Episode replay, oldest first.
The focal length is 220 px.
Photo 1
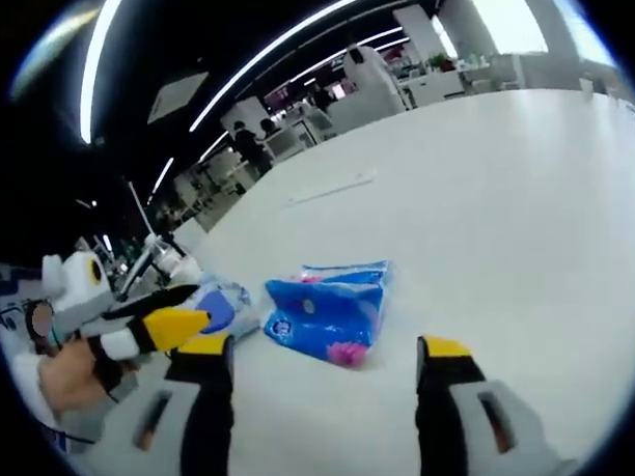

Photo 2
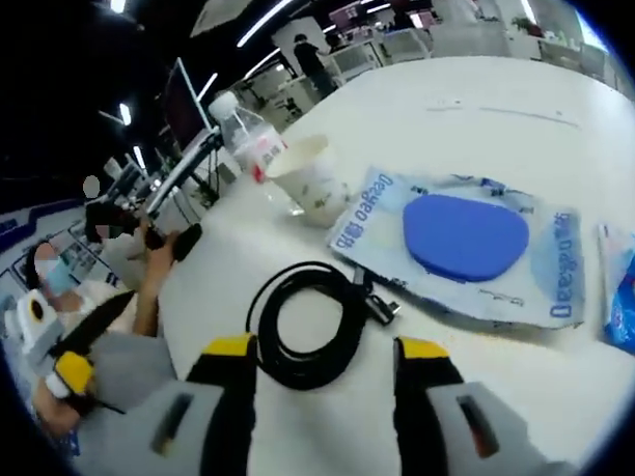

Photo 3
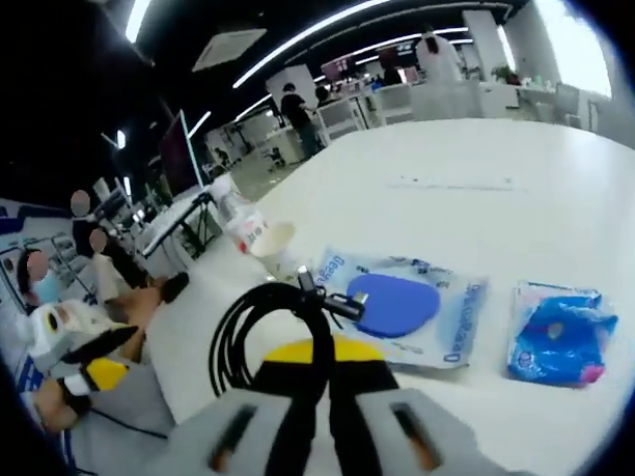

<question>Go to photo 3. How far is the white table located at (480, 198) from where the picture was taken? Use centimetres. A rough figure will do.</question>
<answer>Approx. 29 cm.</answer>
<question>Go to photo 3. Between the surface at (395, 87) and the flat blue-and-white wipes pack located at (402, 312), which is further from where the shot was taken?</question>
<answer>The surface at (395, 87).</answer>
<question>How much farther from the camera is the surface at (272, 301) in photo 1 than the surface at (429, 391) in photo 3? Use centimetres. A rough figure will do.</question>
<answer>15 cm.</answer>
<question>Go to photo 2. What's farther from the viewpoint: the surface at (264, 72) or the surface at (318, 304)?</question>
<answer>The surface at (264, 72).</answer>
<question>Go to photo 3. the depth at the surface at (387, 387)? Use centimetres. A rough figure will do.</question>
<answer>Approx. 6 cm.</answer>
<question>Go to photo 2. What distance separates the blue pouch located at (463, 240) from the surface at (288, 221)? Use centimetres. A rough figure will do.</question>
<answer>Approx. 21 cm.</answer>
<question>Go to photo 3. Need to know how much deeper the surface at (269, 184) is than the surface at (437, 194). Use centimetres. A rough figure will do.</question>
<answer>Approx. 347 cm.</answer>
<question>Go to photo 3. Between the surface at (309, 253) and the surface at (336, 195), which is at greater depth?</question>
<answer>The surface at (336, 195).</answer>
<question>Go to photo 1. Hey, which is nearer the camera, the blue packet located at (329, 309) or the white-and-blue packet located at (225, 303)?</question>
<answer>The blue packet.</answer>
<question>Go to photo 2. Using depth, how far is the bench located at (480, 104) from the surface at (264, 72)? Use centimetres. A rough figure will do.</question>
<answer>Approx. 550 cm.</answer>
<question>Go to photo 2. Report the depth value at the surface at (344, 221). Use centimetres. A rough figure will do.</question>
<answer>Approx. 20 cm.</answer>
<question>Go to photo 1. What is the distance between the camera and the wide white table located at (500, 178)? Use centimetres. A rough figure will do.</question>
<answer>Approx. 21 cm.</answer>
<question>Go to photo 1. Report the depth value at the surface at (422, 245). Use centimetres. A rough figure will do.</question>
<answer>Approx. 22 cm.</answer>
